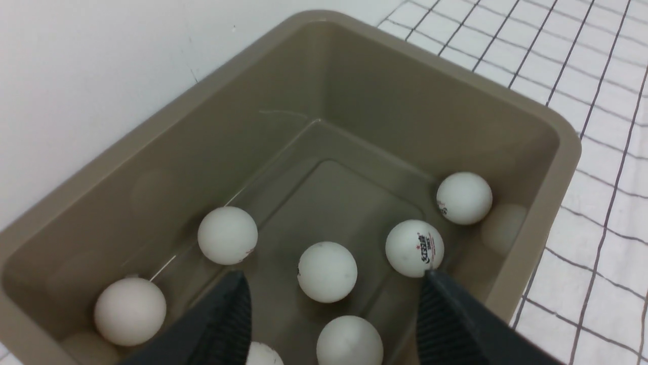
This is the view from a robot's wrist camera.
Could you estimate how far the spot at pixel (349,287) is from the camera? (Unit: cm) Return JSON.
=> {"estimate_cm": 30}
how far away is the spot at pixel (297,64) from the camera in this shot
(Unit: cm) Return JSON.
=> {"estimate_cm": 36}
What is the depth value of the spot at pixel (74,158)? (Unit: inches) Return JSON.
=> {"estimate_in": 10}
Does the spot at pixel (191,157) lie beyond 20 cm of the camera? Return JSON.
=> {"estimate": true}
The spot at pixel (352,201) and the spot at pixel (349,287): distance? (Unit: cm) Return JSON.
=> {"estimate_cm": 9}
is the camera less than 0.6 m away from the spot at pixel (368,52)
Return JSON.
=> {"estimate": true}
